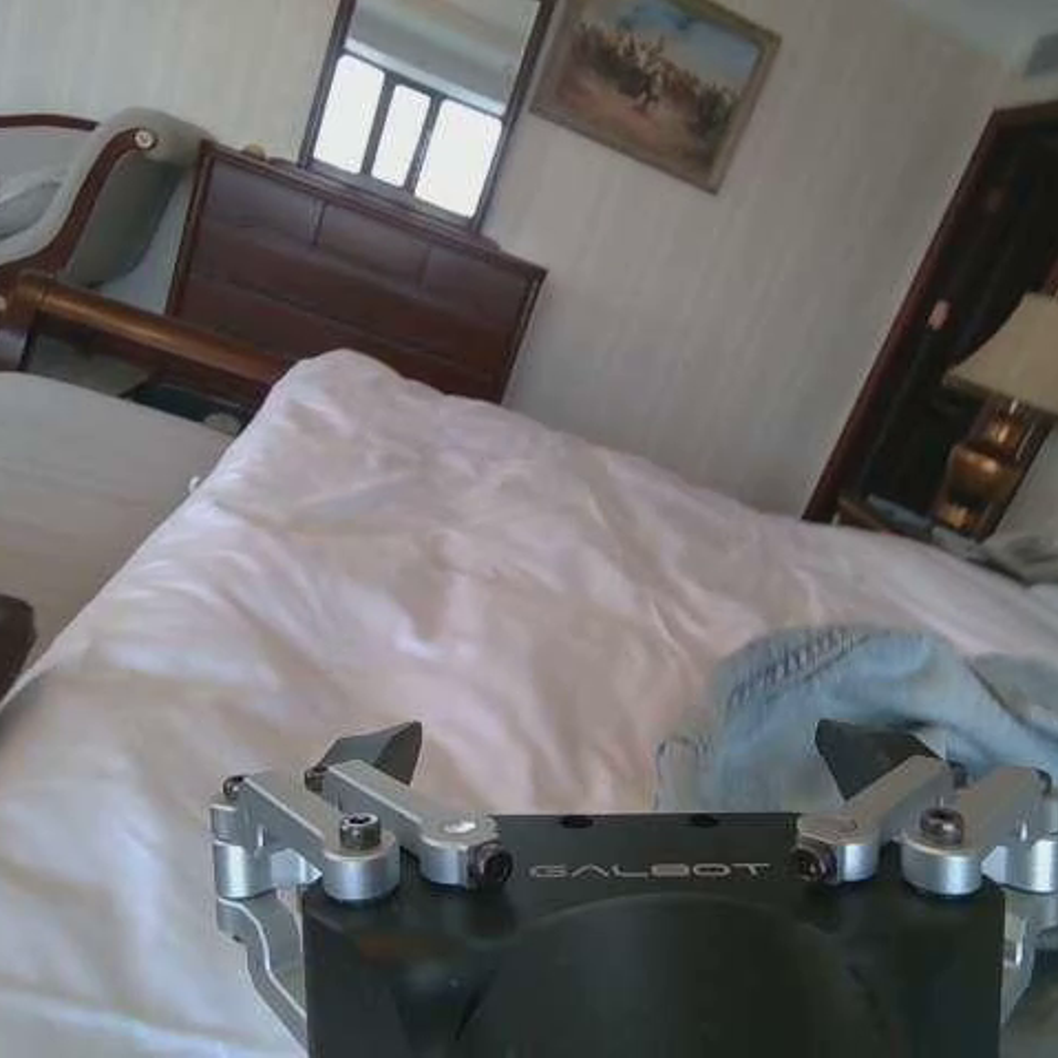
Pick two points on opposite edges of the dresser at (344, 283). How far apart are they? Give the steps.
Actual span ≈ 113.0 cm
Edges: (187, 227), (518, 345)
Apparent span = √((518 − 187)² + (345 − 227)²) = 351 px
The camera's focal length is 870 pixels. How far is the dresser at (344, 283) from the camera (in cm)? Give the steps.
Depth = focal length × actual span ÷ apparent span = 870 × 113.0 ÷ 351 = 280.1 cm
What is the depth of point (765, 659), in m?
0.296
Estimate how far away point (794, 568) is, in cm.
141.0
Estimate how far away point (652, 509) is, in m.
1.382
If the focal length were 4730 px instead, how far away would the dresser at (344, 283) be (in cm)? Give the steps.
Depth = focal length × actual span ÷ apparent span = 4730 × 113.0 ÷ 351 = 1522.8 cm
